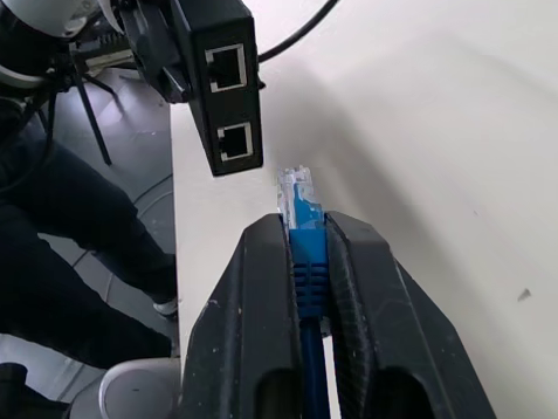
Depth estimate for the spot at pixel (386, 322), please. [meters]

0.065

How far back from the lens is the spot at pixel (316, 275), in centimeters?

8.7

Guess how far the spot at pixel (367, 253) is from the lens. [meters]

0.076

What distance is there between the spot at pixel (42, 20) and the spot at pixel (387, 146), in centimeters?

21.3

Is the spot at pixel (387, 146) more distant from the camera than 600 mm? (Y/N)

N

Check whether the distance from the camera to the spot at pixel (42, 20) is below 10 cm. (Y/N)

N

